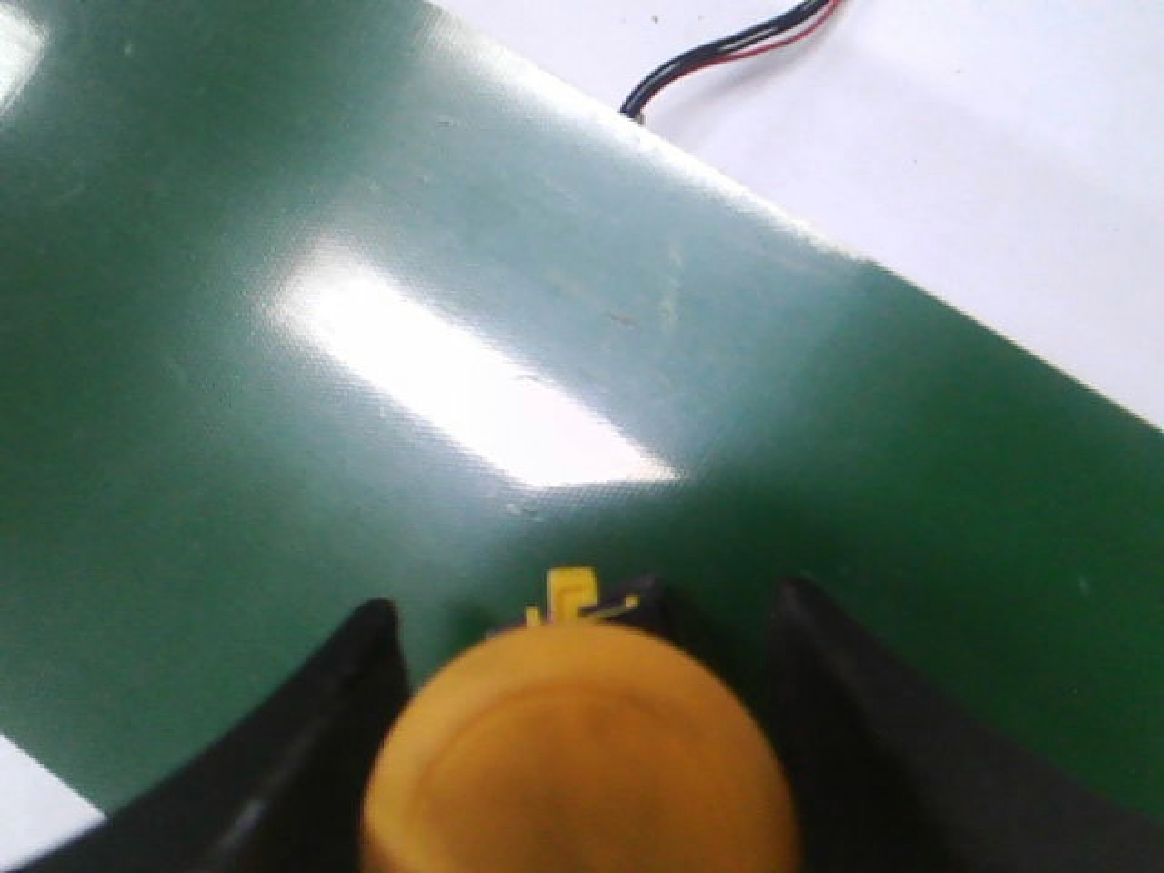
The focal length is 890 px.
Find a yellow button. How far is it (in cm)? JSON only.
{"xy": [579, 764], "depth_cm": 8.3}
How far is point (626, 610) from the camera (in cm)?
14.3
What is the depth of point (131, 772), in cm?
15.0
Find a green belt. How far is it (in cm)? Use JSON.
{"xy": [364, 364], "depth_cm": 15.7}
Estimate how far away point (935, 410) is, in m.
0.150
